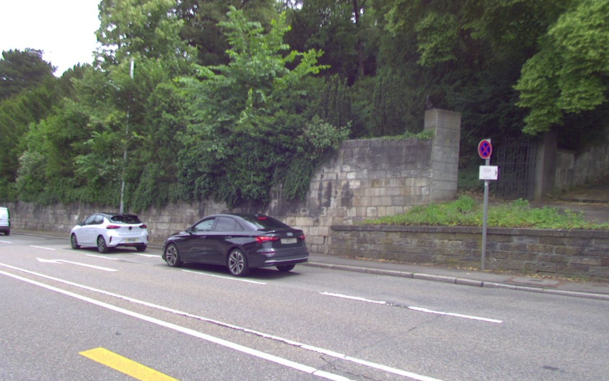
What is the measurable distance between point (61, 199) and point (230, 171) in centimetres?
1759

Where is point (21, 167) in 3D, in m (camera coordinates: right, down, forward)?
(-21.75, -1.72, 34.34)

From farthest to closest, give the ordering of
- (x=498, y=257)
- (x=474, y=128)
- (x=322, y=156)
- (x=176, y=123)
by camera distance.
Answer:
(x=176, y=123) > (x=474, y=128) > (x=322, y=156) > (x=498, y=257)

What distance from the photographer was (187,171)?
18.8 metres

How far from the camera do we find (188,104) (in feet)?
66.1

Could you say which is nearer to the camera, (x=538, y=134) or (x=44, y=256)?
(x=44, y=256)

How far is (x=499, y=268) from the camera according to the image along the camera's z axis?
35.3ft

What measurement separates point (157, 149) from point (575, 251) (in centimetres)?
1657

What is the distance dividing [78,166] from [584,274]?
84.8ft

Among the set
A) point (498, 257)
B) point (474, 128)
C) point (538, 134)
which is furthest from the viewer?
point (474, 128)

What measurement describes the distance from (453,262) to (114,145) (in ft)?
61.2

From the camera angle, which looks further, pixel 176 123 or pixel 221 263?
pixel 176 123

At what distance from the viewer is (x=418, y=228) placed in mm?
12087

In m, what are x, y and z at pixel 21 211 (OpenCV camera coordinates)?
(-22.35, 1.63, 35.23)

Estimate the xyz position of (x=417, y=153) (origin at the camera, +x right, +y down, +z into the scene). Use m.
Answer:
(3.27, -1.04, 13.65)

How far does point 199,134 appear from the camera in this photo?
1960cm

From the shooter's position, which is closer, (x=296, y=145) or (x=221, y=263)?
(x=221, y=263)

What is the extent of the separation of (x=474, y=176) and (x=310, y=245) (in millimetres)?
12201

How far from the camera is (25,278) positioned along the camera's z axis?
933 cm

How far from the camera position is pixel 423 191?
44.9ft

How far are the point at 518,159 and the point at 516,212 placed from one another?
632cm

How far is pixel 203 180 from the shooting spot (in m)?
18.0

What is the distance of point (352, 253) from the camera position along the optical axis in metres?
13.5
